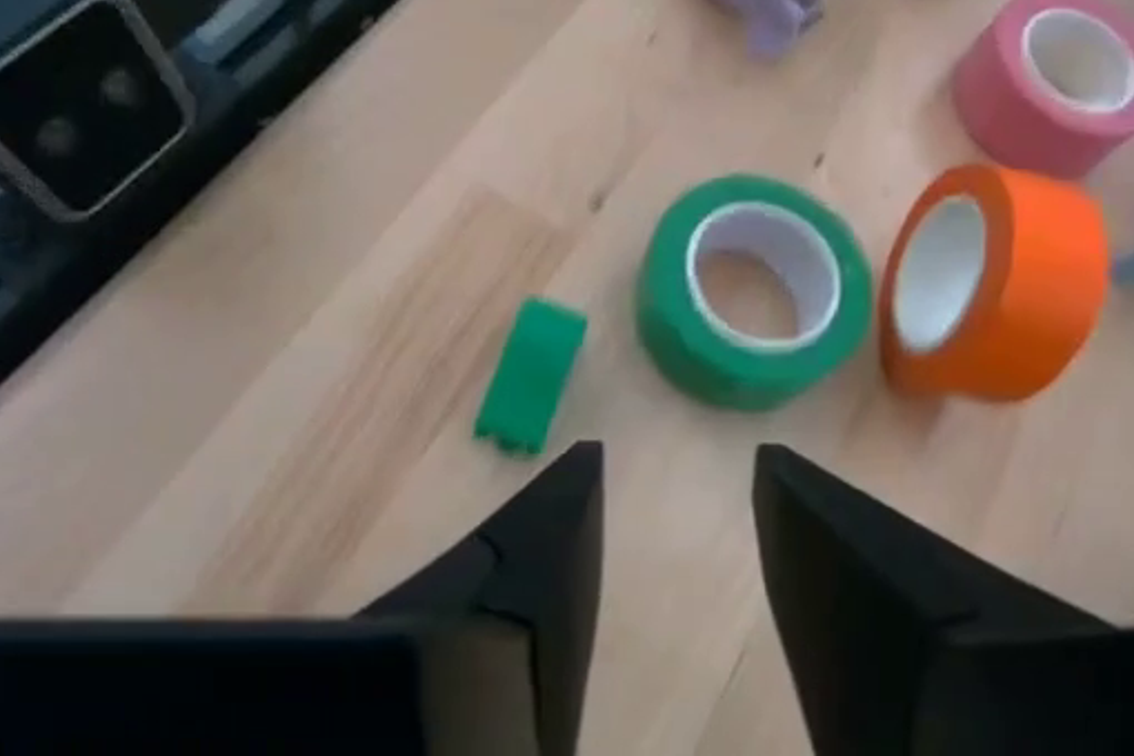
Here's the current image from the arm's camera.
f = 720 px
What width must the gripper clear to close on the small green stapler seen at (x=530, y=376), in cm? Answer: Just about 1.7 centimeters.
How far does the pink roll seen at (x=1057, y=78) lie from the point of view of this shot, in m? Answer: Close to 0.249 meters.
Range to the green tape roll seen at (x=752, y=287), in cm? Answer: About 21.4 centimeters from the camera.
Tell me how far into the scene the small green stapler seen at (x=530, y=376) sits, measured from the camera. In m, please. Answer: Somewhere near 0.178 meters.
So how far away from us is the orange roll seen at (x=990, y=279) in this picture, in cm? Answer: I'd estimate 16.7 centimeters.
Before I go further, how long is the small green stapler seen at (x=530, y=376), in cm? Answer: That's around 3.8 centimeters.
